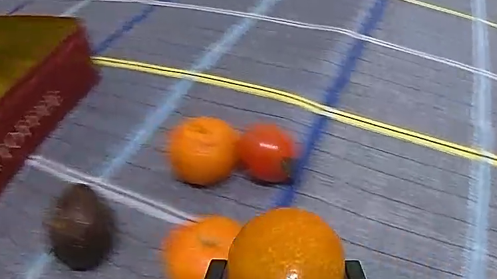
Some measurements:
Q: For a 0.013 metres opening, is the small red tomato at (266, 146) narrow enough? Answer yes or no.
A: No
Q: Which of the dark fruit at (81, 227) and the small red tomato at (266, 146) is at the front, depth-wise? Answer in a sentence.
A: Looking at the dark fruit at (81, 227) and the small red tomato at (266, 146), what sits nearer the lens is the dark fruit.
